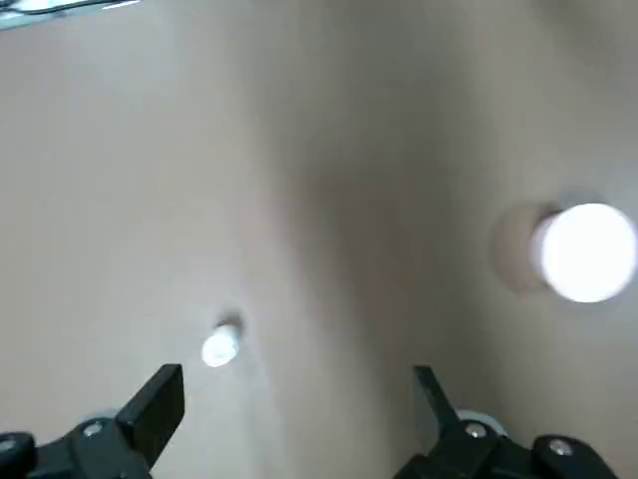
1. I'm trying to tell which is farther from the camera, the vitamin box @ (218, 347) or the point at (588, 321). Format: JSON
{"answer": "point at (588, 321)"}
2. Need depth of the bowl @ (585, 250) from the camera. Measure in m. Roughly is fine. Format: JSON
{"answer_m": 0.47}
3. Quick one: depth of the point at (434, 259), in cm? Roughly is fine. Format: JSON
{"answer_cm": 50}
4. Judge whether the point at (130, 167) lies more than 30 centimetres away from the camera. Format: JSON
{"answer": true}
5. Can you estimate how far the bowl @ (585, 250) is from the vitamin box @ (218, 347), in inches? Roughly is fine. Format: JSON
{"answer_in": 18}
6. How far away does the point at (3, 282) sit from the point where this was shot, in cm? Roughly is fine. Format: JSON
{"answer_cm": 45}
